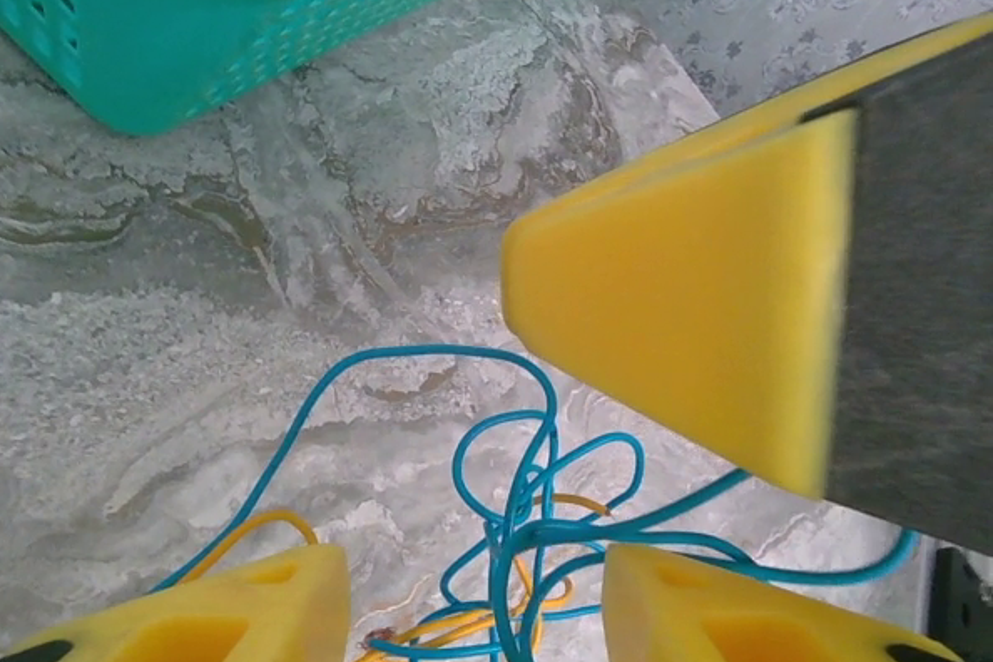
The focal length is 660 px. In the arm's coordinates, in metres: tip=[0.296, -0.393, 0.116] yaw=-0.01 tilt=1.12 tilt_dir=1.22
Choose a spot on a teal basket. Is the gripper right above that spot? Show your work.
Teal basket: pixel (154, 24)
Going straight down, the gripper lands at: (475, 580)
Gap right in the picture ≈ -0.067 m
Gap up in the picture ≈ 0.117 m
Picture right, in the arm's axes = (cos(yaw), sin(yaw)) = (cos(-0.01), sin(-0.01)) = (1.000, -0.010)
Picture up, in the arm's axes = (-sin(yaw), cos(yaw)) = (0.010, 1.000)
Move = gap right × picture right + gap up × picture up = -0.067 × (1.000, -0.010) + 0.117 × (0.010, 1.000) = (-0.066, 0.118) m
Target = tip + move = (0.296, -0.393) + (-0.066, 0.118) = (0.230, -0.275) m
Distance to move = √((-0.066)² + 0.118²) = 0.135 m
Lined up (within 0.02 m)? 0.135 ≥ 0.02, so no
